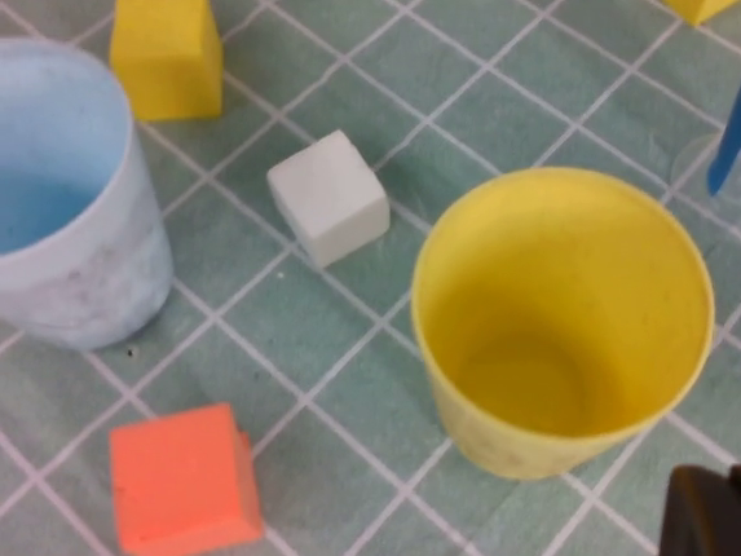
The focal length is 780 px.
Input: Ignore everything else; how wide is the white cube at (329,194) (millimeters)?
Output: about 39 mm
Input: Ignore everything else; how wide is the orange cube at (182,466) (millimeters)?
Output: about 45 mm
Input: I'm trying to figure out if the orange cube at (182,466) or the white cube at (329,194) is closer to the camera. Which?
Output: the orange cube
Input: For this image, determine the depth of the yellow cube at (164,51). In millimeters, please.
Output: about 338 mm
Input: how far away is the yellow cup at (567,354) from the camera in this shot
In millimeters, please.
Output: about 308 mm
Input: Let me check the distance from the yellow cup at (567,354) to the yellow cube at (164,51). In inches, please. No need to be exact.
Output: about 8 in
